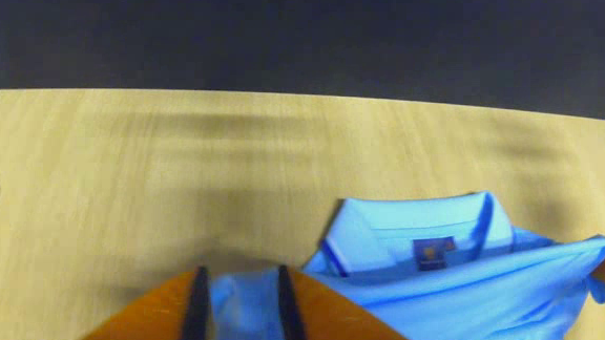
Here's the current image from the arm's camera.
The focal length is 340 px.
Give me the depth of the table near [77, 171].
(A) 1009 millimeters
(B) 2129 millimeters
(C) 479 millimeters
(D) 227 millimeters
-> D
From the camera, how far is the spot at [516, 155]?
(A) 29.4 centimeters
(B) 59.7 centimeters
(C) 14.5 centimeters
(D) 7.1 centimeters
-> A
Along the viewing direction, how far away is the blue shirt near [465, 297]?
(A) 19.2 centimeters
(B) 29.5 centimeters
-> A
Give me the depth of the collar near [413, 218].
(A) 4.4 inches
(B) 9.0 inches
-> B
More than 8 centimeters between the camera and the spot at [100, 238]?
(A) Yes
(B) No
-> A
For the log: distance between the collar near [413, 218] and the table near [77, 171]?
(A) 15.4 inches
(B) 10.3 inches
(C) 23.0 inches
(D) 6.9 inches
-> B
